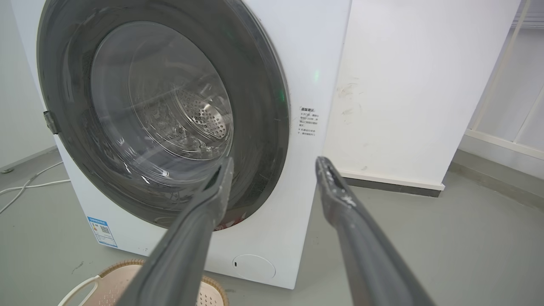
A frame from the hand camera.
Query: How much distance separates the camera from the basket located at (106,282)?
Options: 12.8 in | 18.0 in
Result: 18.0 in
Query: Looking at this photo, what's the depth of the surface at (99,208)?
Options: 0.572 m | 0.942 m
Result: 0.572 m
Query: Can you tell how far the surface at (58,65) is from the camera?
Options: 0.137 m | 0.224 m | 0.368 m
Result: 0.368 m
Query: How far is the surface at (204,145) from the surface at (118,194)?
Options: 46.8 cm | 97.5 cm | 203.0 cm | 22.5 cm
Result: 22.5 cm
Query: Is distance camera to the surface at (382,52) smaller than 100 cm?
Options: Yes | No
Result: Yes
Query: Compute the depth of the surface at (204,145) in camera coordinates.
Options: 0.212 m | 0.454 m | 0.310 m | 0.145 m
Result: 0.454 m
